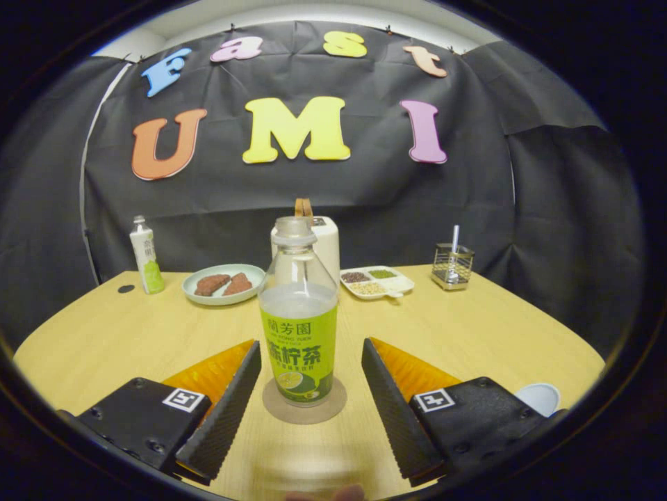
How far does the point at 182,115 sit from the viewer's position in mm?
467

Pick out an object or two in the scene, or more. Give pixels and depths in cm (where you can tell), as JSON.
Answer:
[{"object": "wooden table", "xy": [107, 341]}, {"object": "brown handle", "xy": [303, 208], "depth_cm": 42.1}, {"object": "wire holder", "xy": [451, 266]}, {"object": "clear bottle", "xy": [299, 328]}, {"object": "white cup", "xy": [539, 396]}, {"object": "round brown coaster", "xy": [305, 410], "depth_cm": 16.3}]

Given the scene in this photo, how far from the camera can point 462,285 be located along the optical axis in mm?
459

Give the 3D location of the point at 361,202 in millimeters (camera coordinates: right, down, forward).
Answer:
(85, -163, 653)

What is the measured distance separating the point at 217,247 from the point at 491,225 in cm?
99.2

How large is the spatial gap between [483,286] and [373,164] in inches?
19.88

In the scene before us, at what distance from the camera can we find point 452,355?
0.242 metres

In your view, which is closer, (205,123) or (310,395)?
(310,395)

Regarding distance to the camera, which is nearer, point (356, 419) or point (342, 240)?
point (356, 419)

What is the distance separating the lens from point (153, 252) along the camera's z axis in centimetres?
39.5

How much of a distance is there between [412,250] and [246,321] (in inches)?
22.75

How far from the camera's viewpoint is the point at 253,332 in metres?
0.307

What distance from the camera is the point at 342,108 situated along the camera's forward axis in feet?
1.870

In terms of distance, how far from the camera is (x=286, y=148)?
1.899ft

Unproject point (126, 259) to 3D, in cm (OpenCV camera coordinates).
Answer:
(-72.4, 3.3, 52.7)

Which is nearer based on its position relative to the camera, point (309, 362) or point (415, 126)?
point (309, 362)

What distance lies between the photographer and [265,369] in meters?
0.224

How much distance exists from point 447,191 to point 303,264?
731mm
